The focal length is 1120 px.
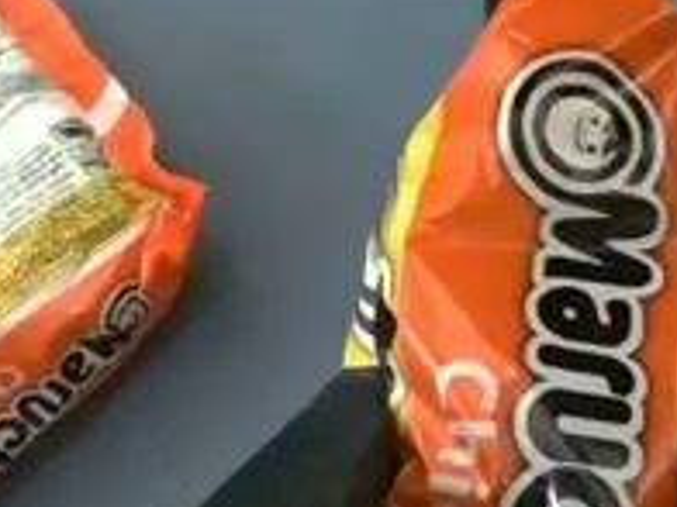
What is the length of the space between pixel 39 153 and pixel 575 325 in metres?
0.16

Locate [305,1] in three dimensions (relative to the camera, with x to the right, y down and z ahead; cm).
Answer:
(-0.7, -5.6, 24.9)

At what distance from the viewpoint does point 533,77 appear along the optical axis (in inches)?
3.88

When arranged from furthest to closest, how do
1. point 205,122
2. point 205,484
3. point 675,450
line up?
point 205,122, point 205,484, point 675,450

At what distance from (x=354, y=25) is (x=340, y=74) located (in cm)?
1.2

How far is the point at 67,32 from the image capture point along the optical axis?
0.24m

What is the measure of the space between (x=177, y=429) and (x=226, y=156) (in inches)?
2.33

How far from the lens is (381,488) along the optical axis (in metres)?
0.09

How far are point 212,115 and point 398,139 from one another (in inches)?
1.78

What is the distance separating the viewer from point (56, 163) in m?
0.22

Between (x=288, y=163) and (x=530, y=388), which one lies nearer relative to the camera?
(x=530, y=388)

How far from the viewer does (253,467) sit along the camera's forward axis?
0.273 ft

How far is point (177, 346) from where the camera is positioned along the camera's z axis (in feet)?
0.74

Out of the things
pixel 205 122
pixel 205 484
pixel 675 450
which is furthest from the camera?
pixel 205 122

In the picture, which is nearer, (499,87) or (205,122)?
(499,87)

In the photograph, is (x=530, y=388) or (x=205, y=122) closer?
(x=530, y=388)

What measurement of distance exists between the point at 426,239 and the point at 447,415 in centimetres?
1.5

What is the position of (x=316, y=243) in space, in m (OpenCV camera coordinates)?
(-0.004, -0.002, 0.225)

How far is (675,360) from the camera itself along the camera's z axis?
8.9cm

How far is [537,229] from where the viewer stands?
0.09 meters

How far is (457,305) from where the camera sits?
0.300 ft

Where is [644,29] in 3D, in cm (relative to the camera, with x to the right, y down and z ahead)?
(2.8, -2.1, 10.1)
